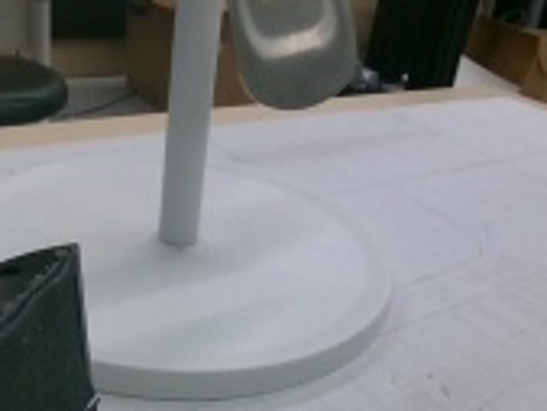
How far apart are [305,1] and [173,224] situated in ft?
0.390

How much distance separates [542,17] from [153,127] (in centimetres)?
372.9

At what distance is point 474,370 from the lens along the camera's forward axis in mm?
292

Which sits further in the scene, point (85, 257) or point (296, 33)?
point (85, 257)

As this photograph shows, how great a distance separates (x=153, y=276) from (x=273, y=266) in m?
0.057

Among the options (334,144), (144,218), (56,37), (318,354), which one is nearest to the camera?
(318,354)

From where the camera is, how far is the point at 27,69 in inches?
51.37

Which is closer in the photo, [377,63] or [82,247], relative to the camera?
[82,247]

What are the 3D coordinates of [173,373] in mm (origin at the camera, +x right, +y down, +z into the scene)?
(-36, 60, 248)

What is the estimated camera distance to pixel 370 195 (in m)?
0.447

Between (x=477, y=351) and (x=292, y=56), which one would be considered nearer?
(x=292, y=56)

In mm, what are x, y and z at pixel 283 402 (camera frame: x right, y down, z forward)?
(4, 73, 257)

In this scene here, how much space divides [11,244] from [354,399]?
16.6cm

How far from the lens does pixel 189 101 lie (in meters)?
0.305

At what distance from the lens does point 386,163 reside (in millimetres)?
509

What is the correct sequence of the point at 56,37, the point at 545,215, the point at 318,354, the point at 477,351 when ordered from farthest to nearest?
the point at 56,37, the point at 545,215, the point at 477,351, the point at 318,354

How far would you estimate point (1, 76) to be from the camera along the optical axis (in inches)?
49.04

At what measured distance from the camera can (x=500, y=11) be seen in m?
3.743

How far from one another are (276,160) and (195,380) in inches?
9.97

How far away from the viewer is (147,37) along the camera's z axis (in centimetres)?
257.2

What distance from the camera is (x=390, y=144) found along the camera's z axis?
55.1 cm

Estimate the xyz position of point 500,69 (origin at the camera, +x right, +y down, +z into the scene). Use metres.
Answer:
(0.889, -0.530, 2.777)

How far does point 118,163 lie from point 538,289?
0.245 meters
